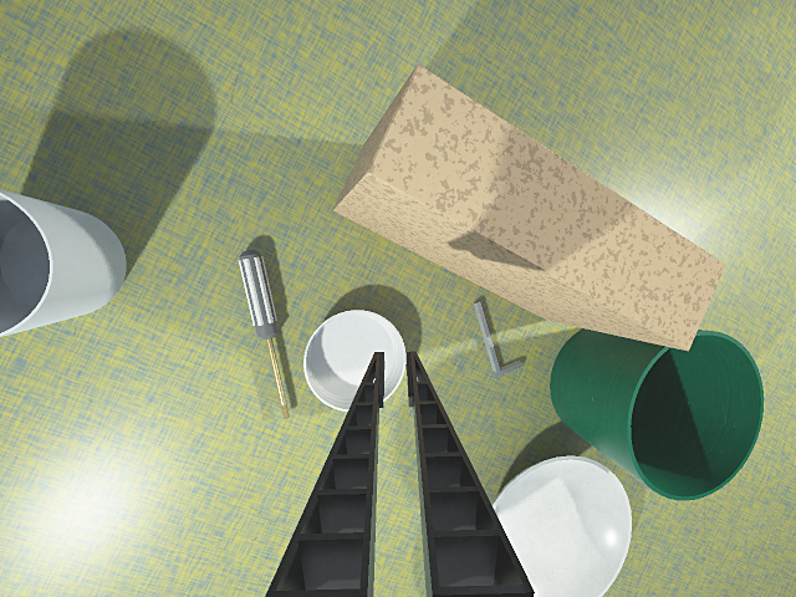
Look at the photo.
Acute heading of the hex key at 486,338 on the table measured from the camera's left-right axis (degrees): 72°
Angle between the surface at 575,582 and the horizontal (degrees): 45°
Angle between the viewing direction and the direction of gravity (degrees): 16°
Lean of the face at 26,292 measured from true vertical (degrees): 90°
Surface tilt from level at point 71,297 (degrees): 90°
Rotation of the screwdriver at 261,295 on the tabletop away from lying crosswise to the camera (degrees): 79°
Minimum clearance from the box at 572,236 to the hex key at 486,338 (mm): 10 millimetres
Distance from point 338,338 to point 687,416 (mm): 269 millimetres
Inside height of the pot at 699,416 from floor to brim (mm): 81 millimetres
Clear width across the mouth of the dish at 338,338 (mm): 65 millimetres
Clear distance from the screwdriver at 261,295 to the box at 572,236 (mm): 54 millimetres
